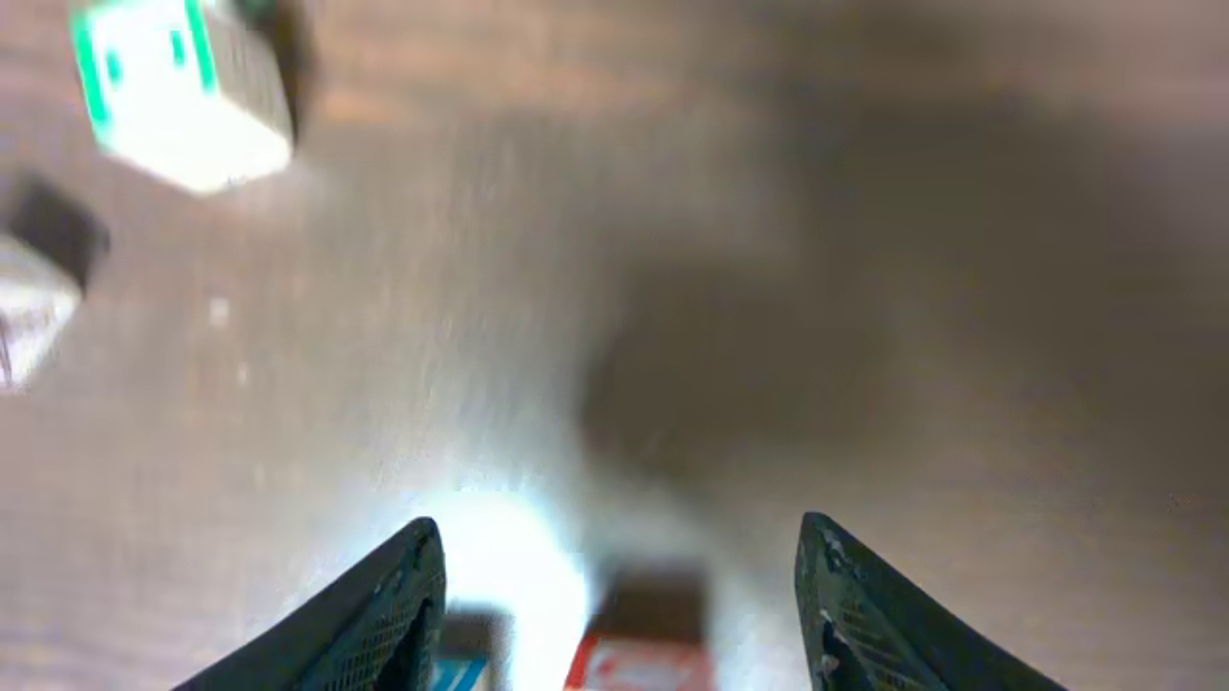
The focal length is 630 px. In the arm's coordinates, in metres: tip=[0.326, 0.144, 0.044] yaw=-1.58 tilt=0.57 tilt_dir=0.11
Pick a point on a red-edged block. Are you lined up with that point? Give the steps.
Red-edged block: pixel (617, 663)
Spot straight below the gripper: (626, 521)
Error right in the image: about -0.002 m
Error up in the image: about -0.033 m
Image right, in the arm's axes = (cos(yaw), sin(yaw)) = (cos(-1.58), sin(-1.58)) = (-0.009, -1.000)
Image up, in the arm's axes = (-sin(yaw), cos(yaw)) = (1.000, -0.009)
Move = error right * image right + error up * image up = -0.002 * (-0.009, -1.000) + (-0.033) * (1.000, -0.009) = (-0.033, 0.002) m
Goal = tip + move = (0.326, 0.144) + (-0.033, 0.002) = (0.293, 0.146) m
Length of the move = sqrt((-0.033)^2 + 0.002^2) = 0.033 m
Lined up (within 0.02 m)? 0.033 >= 0.02, so no
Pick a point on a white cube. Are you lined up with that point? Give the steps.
White cube: pixel (181, 77)
Spot straight below the gripper: (626, 521)
Error right in the image: about -0.097 m
Error up in the image: about 0.097 m
Image right, in the arm's axes = (cos(yaw), sin(yaw)) = (cos(-1.58), sin(-1.58)) = (-0.009, -1.000)
Image up, in the arm's axes = (-sin(yaw), cos(yaw)) = (1.000, -0.009)
Move = error right * image right + error up * image up = -0.097 * (-0.009, -1.000) + 0.097 * (1.000, -0.009) = (0.098, 0.096) m
Goal = tip + move = (0.326, 0.144) + (0.098, 0.096) = (0.424, 0.240) m
Length of the move = sqrt(0.098^2 + 0.096^2) = 0.137 m
Lined up (within 0.02 m)? 0.137 >= 0.02, so no
